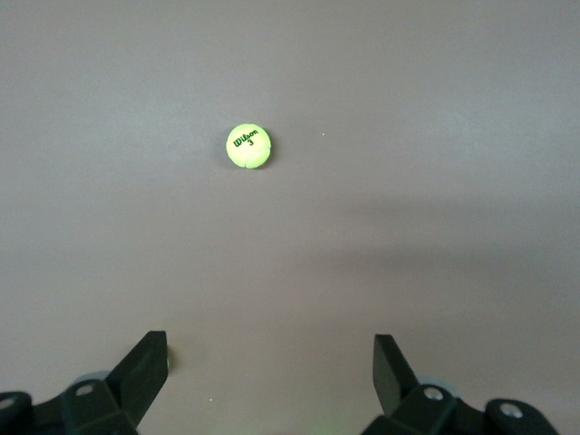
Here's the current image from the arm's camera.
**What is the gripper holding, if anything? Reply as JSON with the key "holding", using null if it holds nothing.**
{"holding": null}

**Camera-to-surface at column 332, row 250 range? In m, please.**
0.618 m.

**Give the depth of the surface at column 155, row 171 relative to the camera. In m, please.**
0.592 m.

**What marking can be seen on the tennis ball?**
It has the word "Wilson" and the number 3 printed on it in dark lettering.

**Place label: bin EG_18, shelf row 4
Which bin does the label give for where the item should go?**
EG_18

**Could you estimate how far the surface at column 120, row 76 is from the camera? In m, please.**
0.566 m.

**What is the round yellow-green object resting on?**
a plain grey surface

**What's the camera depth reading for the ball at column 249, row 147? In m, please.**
0.527 m.

